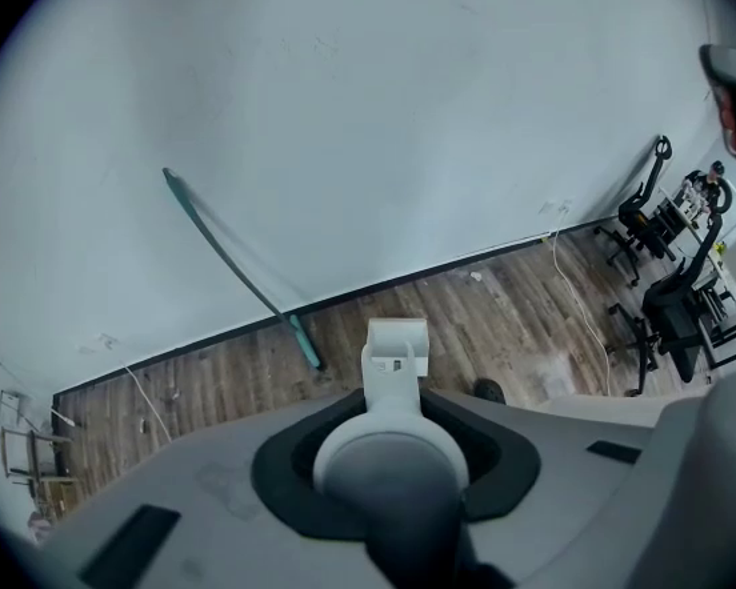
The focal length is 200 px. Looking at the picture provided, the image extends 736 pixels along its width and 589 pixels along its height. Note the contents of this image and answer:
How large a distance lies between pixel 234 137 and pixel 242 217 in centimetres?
19.6

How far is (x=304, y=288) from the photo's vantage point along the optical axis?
2.553 feet

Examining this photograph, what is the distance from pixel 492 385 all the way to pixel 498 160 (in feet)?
2.805

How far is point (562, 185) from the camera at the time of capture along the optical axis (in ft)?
2.133

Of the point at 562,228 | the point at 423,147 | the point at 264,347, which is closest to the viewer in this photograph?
the point at 423,147

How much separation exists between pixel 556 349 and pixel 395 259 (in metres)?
0.976

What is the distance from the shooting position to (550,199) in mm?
718

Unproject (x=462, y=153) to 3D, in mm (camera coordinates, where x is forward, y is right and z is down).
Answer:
(462, 257, -401)

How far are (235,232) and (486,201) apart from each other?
83.8 centimetres

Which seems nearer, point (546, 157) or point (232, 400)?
point (546, 157)

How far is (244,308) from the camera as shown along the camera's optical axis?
751 mm

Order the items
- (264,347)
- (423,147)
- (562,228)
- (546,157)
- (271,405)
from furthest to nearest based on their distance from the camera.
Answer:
(562,228)
(264,347)
(271,405)
(546,157)
(423,147)

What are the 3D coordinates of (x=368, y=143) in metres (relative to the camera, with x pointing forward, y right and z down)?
(0.396, -0.006, -0.344)

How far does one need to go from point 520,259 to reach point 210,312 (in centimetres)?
159.2

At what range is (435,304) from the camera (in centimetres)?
92.0

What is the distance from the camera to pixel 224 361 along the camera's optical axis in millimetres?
851

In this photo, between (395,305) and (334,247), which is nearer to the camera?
(334,247)

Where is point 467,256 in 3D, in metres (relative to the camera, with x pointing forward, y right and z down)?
(0.954, 0.510, -0.198)

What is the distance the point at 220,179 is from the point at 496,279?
119.4 cm

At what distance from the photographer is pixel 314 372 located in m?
0.821

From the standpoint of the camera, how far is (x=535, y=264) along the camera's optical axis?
992 millimetres

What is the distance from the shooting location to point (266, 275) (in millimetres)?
646

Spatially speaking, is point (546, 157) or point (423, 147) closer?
point (423, 147)
